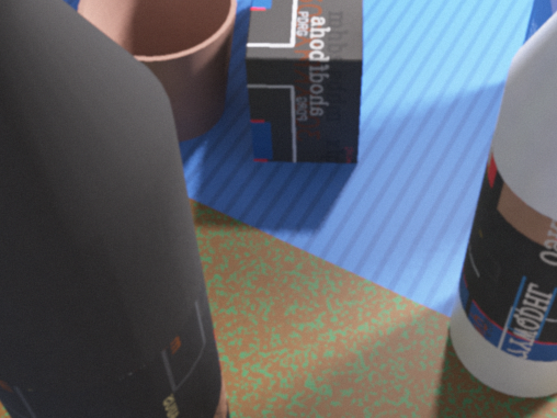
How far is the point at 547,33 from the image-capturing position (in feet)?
1.038

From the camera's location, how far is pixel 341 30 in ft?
1.634

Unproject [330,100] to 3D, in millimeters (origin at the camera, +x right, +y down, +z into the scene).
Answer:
(30, -62, 510)

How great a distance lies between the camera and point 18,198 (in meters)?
0.232

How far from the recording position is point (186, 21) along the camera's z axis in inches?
22.69

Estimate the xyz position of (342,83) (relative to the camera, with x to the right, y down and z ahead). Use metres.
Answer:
(0.036, -0.070, 0.499)

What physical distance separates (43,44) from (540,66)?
0.177 metres

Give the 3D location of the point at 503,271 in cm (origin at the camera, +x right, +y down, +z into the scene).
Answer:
(9.8, 2.7, 38.7)

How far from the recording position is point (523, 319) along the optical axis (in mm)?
402

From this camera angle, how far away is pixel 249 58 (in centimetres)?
48.8

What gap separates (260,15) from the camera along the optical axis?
0.507 m

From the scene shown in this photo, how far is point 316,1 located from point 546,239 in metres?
0.224

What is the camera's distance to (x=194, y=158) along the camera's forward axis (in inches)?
22.16

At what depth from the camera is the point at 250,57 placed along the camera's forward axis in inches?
19.21
